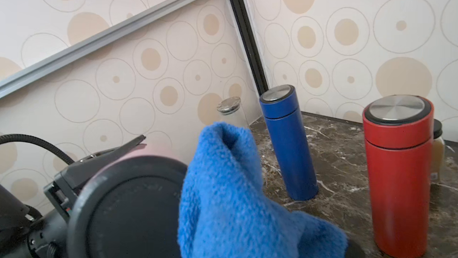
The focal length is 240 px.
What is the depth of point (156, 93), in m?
0.725
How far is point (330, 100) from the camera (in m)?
0.698
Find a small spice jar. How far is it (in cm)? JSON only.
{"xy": [439, 144], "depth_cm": 37.9}
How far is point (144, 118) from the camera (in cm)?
72.6
